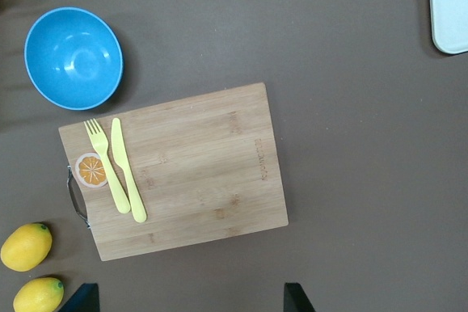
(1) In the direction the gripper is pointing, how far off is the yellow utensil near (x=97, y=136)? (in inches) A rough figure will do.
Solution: 13 in.
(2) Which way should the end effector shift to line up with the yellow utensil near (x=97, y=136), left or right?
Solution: Left.
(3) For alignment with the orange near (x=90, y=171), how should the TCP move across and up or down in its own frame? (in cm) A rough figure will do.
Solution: Left by 19 cm / up by 3 cm.
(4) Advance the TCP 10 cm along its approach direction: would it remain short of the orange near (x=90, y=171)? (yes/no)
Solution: Yes.
